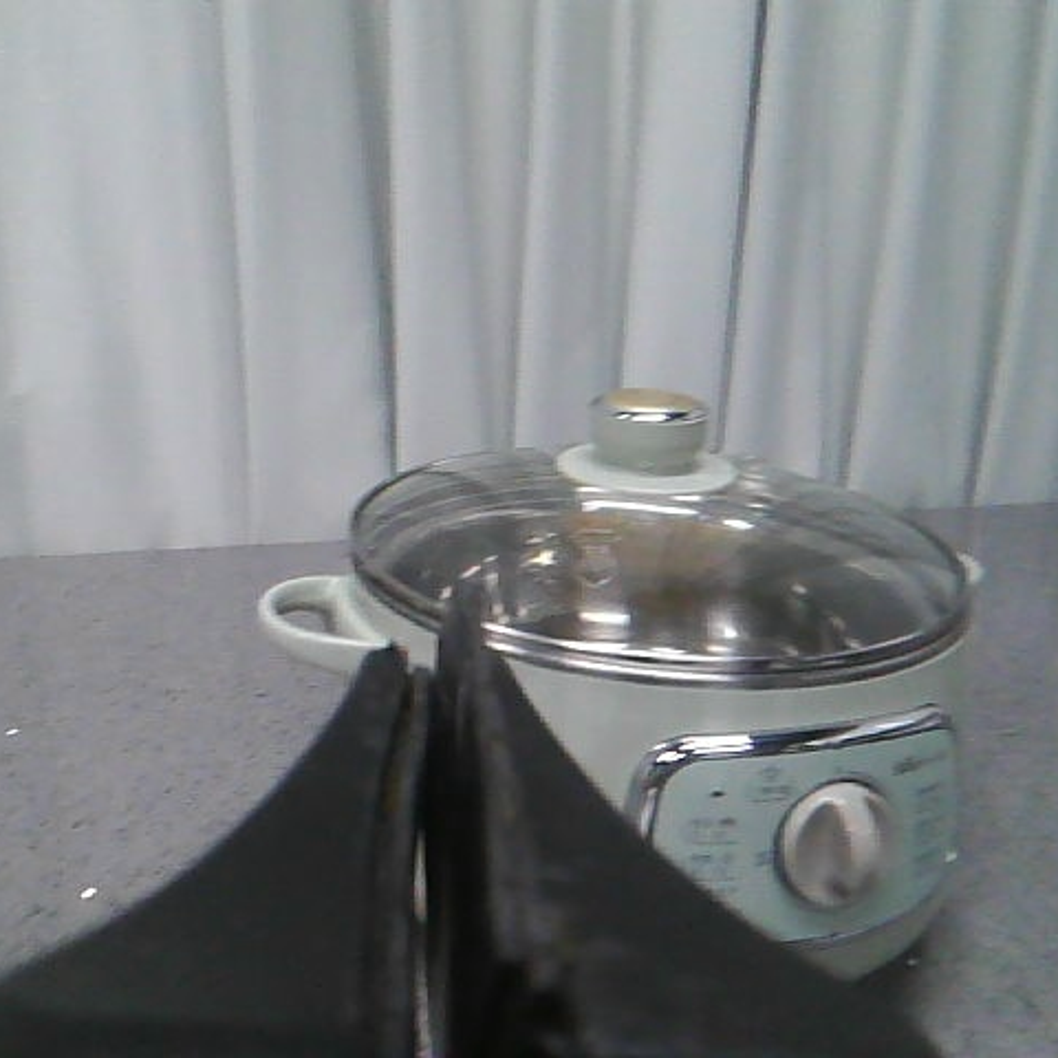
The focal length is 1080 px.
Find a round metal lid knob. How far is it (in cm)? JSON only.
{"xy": [649, 430], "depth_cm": 40.6}
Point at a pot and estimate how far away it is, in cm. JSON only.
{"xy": [713, 726], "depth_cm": 32.6}
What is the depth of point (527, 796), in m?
0.087
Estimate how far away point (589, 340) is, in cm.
88.0
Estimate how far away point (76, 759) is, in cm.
53.2
